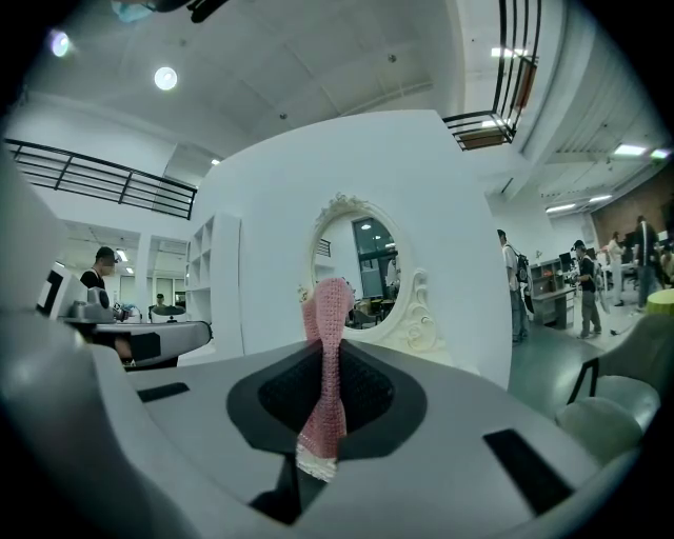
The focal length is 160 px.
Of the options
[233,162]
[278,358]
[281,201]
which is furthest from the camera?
[233,162]

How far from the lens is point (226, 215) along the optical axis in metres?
1.203

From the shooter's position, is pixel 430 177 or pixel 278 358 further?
pixel 430 177

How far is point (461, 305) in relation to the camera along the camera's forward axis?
19.02 inches

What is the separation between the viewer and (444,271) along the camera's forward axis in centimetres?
53.2

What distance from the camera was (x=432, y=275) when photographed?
1.810ft

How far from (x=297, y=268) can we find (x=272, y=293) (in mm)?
269

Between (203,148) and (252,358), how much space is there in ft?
20.731

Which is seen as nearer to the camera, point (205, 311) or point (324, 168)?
point (324, 168)

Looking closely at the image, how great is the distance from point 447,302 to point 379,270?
31.4 centimetres

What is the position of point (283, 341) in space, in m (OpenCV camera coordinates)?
(-0.315, 0.492, 0.882)

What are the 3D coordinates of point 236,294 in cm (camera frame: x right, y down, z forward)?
(-81.0, 27.3, 116.3)

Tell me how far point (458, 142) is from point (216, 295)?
5.867 feet

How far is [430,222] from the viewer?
1.911ft

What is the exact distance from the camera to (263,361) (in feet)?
0.222

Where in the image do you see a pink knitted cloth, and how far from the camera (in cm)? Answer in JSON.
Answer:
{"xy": [329, 368], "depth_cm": 9.4}

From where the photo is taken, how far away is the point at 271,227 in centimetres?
106.2

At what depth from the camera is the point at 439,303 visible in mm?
522
